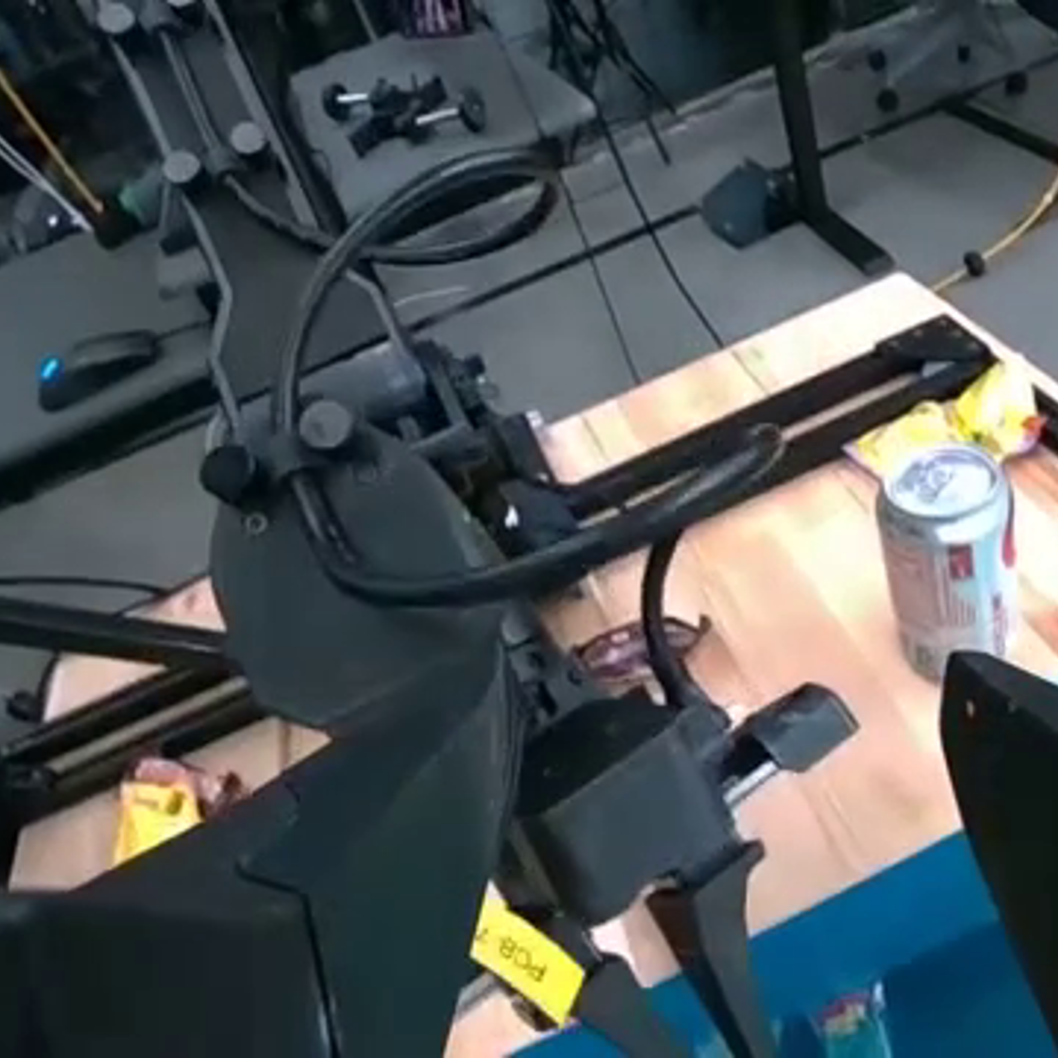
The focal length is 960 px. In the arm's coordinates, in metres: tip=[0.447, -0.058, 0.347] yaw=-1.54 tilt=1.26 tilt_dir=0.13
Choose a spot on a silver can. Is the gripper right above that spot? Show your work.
Silver can: at (944, 501)
Spot straight below the gripper: below the image
Error right in the image ≈ 0.068 m
Error up in the image ≈ 0.281 m
Image right, in the arm's axes = (cos(yaw), sin(yaw)) = (cos(-1.54), sin(-1.54)) = (0.031, -1.000)
Image up, in the arm's axes = (-sin(yaw), cos(yaw)) = (1.000, 0.031)
Move = error right * image right + error up * image up = 0.068 * (0.031, -1.000) + 0.281 * (1.000, 0.031) = (0.283, -0.059) m
Goal = tip + move = (0.447, -0.058) + (0.283, -0.059) = (0.730, -0.117) m
Distance to move = sqrt(0.283^2 + (-0.059)^2) = 0.289 m
Lined up (within 0.02 m)? 0.289 >= 0.02, so no
